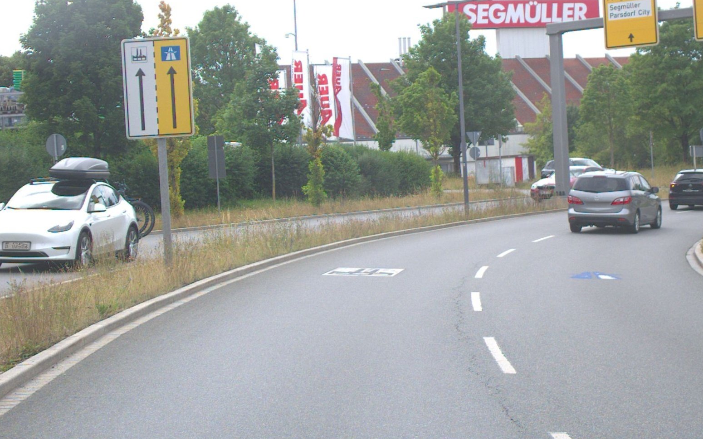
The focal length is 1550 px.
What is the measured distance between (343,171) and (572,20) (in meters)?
17.4

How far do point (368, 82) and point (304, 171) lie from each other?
10612 millimetres

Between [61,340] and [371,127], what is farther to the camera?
[371,127]

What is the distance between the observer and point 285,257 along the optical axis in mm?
27697

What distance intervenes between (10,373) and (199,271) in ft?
34.7

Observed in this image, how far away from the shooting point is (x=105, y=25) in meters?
55.0

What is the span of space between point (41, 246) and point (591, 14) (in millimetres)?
31812

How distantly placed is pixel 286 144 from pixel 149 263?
46911mm

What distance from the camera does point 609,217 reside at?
39221 mm

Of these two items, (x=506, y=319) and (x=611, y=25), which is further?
(x=611, y=25)

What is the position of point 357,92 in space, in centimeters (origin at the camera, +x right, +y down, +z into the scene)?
(29, -638, 7836)

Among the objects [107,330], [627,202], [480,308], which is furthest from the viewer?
[627,202]

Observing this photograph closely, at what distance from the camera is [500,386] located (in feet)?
39.2

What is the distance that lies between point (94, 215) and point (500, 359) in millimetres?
15578

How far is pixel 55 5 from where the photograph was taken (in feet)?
183

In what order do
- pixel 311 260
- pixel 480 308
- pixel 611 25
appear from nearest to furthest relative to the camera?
pixel 480 308 < pixel 311 260 < pixel 611 25

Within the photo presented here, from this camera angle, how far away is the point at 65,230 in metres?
27.5

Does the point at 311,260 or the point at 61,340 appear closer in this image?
the point at 61,340

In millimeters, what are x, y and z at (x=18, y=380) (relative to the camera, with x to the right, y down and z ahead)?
(-2388, 1147, 11115)

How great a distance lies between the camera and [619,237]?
37420 mm

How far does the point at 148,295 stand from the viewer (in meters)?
19.7

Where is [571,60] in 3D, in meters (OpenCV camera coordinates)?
(8.00, -5.75, 56.54)

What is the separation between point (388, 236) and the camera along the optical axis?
1451 inches
